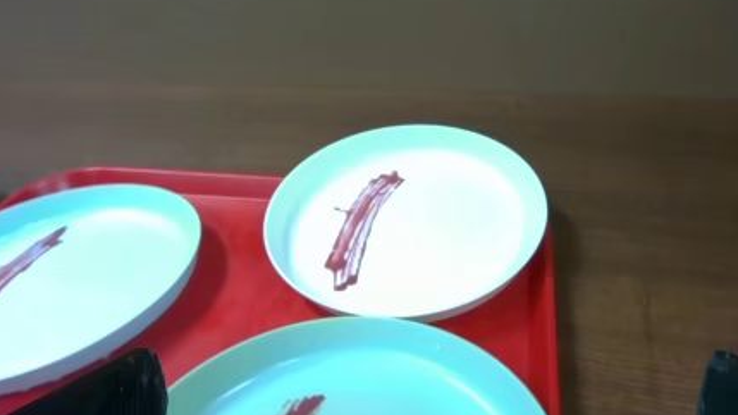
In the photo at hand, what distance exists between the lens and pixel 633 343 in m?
0.289

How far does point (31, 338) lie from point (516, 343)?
273 mm

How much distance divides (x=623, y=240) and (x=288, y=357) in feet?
0.742

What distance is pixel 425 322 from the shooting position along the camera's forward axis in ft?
0.990

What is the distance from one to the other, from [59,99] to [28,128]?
78 millimetres

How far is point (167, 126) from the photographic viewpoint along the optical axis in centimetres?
58.1

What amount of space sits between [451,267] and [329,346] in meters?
0.092

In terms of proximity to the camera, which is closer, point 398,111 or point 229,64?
point 398,111

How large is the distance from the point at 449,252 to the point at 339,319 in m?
0.091

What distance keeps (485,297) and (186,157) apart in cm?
33.2

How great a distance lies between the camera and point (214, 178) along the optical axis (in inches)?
17.88

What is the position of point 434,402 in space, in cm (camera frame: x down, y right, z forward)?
(9.1, 3.2, 26.7)

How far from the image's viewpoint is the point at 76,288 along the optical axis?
1.238 ft

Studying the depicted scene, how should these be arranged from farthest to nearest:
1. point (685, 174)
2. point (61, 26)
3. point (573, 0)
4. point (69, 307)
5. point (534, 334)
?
point (61, 26), point (573, 0), point (685, 174), point (69, 307), point (534, 334)

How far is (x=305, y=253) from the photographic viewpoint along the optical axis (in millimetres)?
366

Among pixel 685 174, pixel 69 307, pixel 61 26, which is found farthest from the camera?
pixel 61 26

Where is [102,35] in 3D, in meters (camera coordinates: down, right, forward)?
(-0.202, -0.308, 0.674)

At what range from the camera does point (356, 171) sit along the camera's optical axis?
42.3 cm

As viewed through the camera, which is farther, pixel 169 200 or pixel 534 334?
pixel 169 200

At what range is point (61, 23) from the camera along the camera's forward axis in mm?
680

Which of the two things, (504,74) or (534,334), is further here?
(504,74)

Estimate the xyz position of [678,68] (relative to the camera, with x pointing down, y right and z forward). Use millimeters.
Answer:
(-138, 309, 517)

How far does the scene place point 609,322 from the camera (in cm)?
30.3
